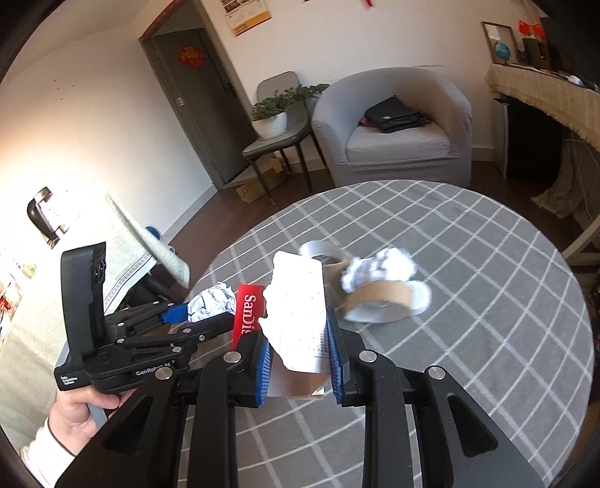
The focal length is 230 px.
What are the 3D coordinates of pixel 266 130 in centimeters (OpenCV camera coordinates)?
(-20.3, -76.1, 127.6)

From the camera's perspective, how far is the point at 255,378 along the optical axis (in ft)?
0.221

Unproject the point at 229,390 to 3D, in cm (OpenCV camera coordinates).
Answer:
(-2.2, 4.3, 6.1)

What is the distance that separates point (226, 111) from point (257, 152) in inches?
59.78

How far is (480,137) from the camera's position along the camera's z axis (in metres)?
1.019

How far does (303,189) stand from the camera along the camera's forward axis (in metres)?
1.577

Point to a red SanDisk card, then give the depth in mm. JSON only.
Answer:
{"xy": [247, 310], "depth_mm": 139}

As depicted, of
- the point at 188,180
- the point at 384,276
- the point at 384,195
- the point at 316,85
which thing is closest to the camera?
the point at 384,276

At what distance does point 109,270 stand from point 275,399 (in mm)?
664

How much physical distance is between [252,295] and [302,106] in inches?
58.75

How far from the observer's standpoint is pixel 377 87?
1.024 meters

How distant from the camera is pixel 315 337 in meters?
0.099

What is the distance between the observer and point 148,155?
64.07 inches

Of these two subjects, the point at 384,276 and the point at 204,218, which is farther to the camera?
the point at 204,218

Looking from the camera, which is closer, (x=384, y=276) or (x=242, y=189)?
(x=384, y=276)

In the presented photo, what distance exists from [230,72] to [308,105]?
64.40 inches

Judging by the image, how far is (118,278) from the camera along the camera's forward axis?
0.545m

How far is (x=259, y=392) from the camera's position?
0.207 ft
